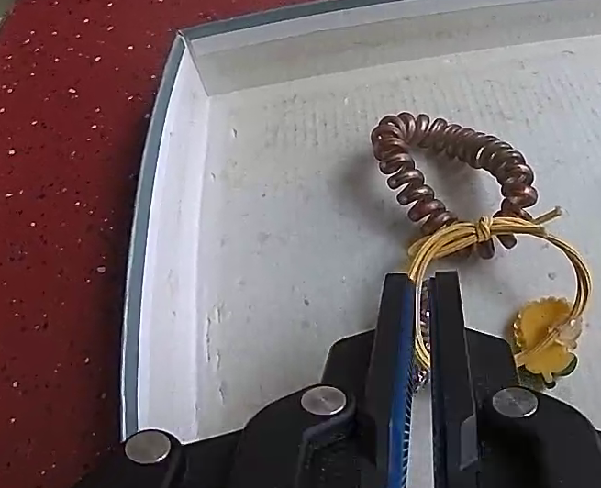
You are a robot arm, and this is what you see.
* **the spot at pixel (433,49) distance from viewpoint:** 21.5 cm
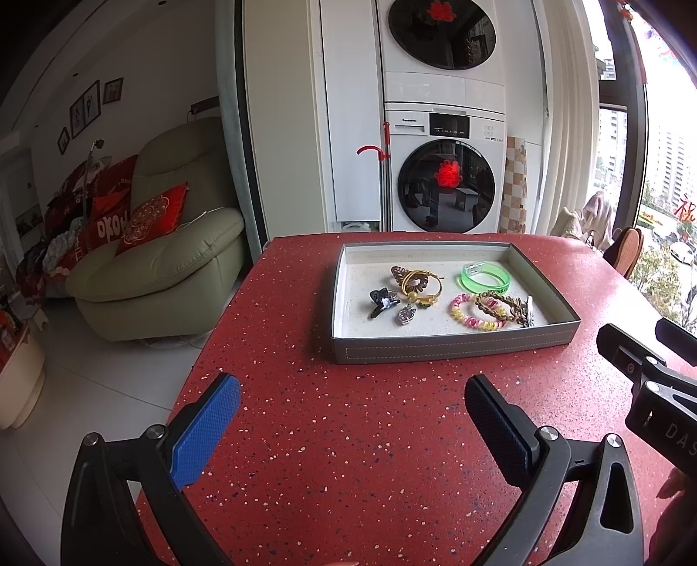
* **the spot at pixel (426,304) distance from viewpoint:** 32.3 cm
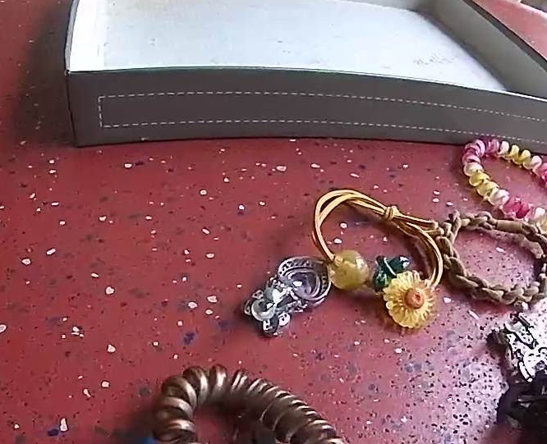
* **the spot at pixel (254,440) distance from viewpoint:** 10.5 cm
